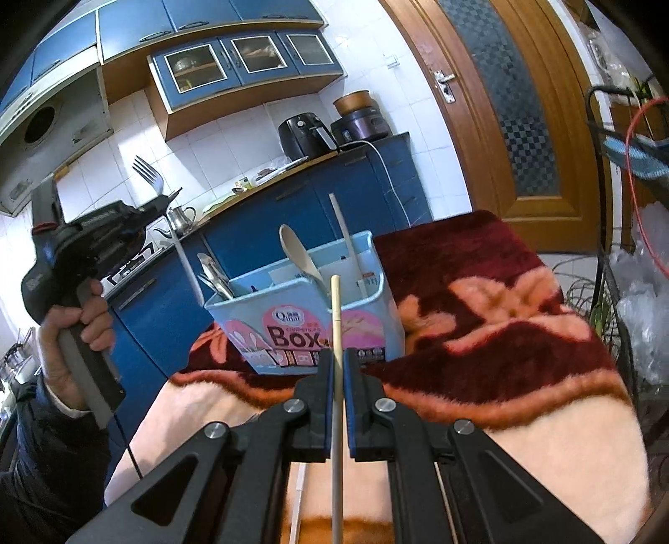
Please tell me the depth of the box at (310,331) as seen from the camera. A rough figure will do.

About 23 centimetres from the camera.

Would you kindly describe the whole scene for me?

This is a kitchen with blue cabinets, white wall tiles and a wooden door with a patterned panel. In the foreground, a black gripper is in front of a light blue container holding utensils on a patterned blanket. On the left, a person's hand holds another black gripper device with a fork at its end.

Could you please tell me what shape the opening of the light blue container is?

The opening of the light blue container is roughly rectangular.

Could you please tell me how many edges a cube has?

A cube has twelve edges.

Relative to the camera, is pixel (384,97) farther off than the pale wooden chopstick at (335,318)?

yes

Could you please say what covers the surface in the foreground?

It is covered by a soft blanket patterned in dark red, orange-brown and cream.

